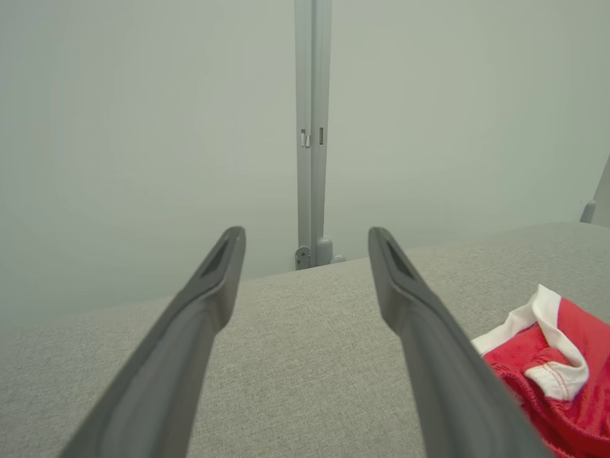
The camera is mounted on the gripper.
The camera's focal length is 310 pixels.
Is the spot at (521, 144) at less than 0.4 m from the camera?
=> no
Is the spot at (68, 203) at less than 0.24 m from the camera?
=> no
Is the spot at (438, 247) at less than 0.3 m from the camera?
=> no
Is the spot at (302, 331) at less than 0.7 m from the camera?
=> yes
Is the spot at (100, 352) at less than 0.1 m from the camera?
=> no
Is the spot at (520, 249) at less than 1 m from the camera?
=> yes
